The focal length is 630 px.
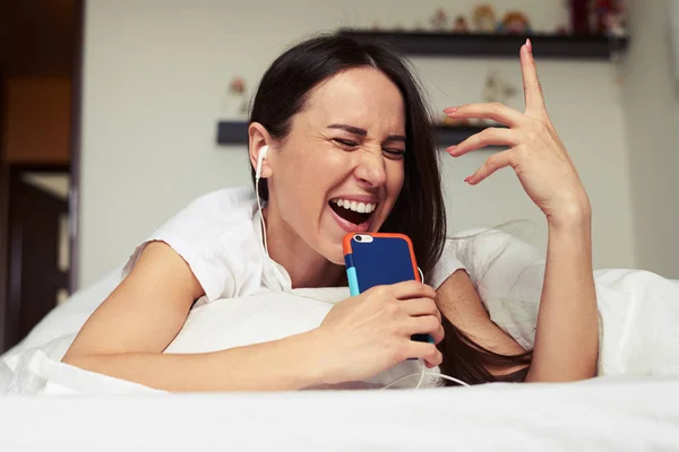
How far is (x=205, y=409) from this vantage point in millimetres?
516

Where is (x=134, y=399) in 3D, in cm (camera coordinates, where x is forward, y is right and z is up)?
(52, -17, -15)

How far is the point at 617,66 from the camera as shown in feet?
8.00

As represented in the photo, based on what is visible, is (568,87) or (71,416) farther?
(568,87)

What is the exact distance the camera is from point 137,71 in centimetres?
231

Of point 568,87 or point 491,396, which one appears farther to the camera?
point 568,87

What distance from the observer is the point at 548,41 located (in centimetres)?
237

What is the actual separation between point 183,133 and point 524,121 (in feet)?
5.35

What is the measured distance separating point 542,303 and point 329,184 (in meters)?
0.37

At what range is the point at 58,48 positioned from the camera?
4.06m

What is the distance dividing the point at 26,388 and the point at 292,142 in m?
0.54

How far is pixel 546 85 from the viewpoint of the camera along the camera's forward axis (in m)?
2.43

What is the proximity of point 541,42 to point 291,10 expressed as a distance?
3.13 feet

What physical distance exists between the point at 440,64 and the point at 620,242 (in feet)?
3.12

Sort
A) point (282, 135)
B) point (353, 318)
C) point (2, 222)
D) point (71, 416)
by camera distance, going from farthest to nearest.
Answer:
1. point (2, 222)
2. point (282, 135)
3. point (353, 318)
4. point (71, 416)

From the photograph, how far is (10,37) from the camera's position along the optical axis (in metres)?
3.89

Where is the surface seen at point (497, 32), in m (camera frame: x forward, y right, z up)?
(2.38, 0.60, 0.73)

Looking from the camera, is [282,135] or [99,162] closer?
[282,135]

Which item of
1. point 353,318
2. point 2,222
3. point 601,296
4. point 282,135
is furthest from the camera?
point 2,222

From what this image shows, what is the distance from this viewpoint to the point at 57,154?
15.5 feet

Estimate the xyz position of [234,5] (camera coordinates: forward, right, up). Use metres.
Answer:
(2.38, -0.40, 0.84)

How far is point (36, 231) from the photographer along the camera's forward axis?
4625 millimetres

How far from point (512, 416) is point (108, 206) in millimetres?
1978
